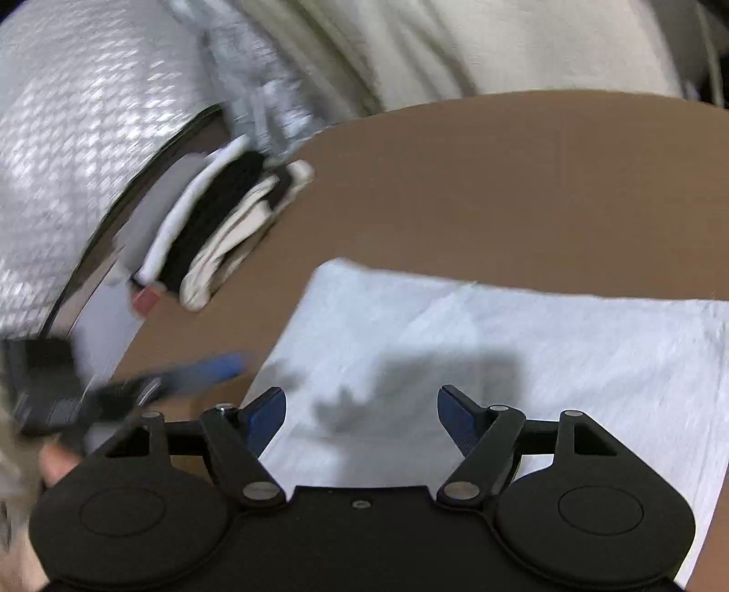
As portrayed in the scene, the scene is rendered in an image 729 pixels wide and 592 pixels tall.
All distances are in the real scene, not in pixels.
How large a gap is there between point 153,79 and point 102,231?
516 mm

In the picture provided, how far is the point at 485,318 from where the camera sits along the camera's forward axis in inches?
9.72

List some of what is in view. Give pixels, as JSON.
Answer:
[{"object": "brown table", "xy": [501, 182]}]

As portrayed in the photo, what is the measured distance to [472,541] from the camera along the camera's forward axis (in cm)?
4.3

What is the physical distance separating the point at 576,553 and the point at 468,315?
0.760 feet

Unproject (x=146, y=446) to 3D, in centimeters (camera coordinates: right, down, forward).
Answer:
(-5.5, 3.5, 7.3)

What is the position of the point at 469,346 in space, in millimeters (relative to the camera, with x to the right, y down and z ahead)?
(86, 23, 241)

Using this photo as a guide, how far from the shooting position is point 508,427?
83 mm

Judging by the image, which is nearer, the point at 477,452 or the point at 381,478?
the point at 477,452

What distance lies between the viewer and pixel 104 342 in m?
0.96

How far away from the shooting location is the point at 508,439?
0.250ft

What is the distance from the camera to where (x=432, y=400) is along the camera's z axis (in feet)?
0.76

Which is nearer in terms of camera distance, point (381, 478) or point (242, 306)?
point (381, 478)

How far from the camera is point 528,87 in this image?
502 millimetres

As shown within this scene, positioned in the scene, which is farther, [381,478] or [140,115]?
[140,115]

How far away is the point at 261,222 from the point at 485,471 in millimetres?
575

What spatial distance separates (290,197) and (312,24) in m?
0.83

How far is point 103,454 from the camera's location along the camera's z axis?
6.1 centimetres
